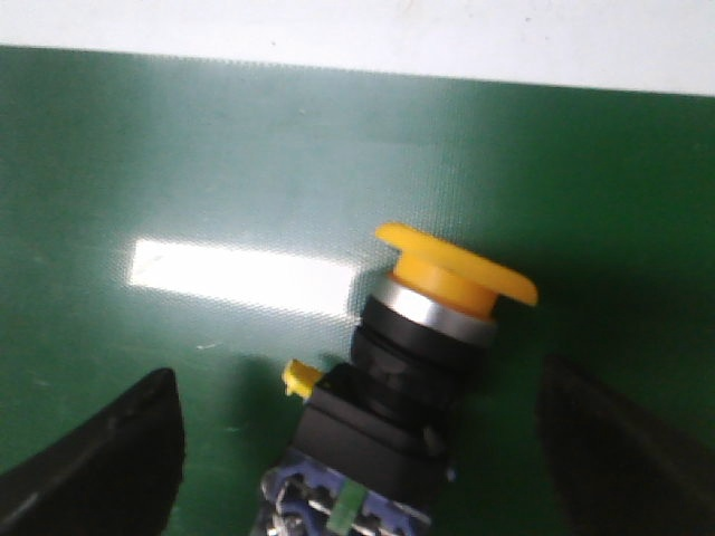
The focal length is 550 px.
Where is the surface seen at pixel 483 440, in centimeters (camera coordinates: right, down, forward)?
(3.3, 4.7, 14.0)

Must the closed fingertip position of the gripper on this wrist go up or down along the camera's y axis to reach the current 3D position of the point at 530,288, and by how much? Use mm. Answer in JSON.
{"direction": "up", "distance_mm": 25}

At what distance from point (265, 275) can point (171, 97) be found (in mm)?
58

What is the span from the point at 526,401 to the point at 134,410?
9.3 cm

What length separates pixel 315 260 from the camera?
149 mm

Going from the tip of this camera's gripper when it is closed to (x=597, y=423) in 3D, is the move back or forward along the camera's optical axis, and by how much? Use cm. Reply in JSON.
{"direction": "back", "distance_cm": 2.5}

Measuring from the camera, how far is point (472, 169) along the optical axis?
0.15 m

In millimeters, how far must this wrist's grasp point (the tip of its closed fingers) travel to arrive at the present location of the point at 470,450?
40

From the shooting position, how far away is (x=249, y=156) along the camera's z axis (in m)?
0.15

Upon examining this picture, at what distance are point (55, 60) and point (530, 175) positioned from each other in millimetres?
140

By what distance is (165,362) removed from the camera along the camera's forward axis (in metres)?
0.15

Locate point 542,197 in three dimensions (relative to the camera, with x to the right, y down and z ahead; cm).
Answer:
(4.9, -1.5, 14.3)

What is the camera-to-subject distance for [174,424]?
0.362ft

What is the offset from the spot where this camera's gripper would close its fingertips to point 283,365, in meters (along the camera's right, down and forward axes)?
(-0.022, -0.002, 0.031)

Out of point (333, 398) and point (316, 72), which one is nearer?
point (333, 398)

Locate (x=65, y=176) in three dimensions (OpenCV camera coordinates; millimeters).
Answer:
(-83, -23, 160)

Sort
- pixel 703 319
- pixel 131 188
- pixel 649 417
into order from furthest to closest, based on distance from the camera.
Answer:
pixel 131 188 → pixel 703 319 → pixel 649 417

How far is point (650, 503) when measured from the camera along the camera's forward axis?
0.252 feet

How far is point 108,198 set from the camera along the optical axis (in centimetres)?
15.8

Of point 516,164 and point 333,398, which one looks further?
point 516,164

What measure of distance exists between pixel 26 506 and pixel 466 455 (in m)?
0.10

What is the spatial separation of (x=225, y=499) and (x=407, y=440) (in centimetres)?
6.8

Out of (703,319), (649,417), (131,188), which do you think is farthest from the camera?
(131,188)

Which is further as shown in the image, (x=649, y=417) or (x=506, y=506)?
(x=506, y=506)

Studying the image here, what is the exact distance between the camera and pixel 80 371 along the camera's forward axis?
15.5 centimetres

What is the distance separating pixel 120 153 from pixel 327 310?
0.247 ft

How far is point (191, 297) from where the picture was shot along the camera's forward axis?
0.15 m
